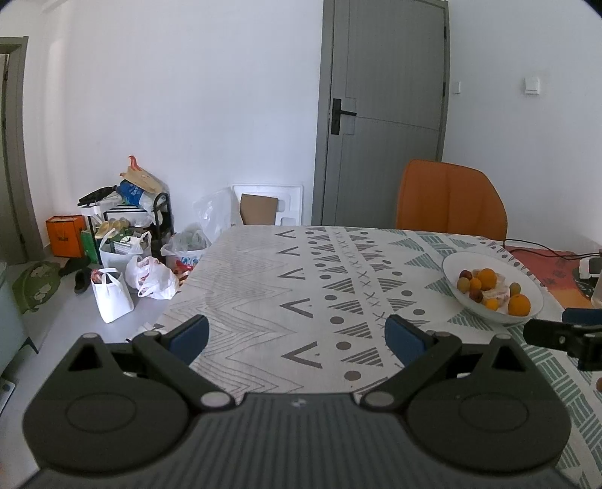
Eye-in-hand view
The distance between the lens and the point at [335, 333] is 13.5 in.
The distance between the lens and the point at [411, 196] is 32.9 in.
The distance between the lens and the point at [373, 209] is 74.1 in.
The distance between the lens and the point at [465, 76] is 50.2 in.
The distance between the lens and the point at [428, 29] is 51.7 in.
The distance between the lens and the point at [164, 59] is 54.4 in.
